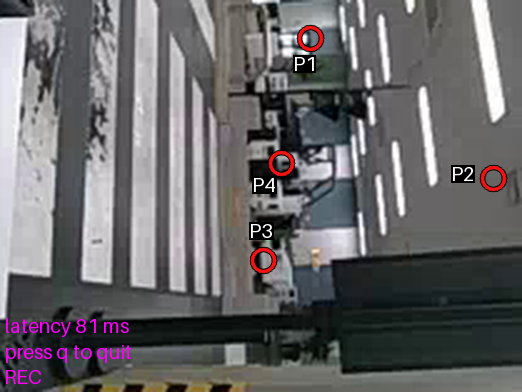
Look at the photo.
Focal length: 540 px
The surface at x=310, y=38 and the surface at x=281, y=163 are 1.71 meters apart.
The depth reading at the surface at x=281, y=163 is 7.45 meters.
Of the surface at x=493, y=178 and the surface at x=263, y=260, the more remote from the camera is the surface at x=263, y=260.
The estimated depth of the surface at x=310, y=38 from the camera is 7.11 meters.
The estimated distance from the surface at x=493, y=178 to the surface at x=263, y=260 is 3.80 meters.
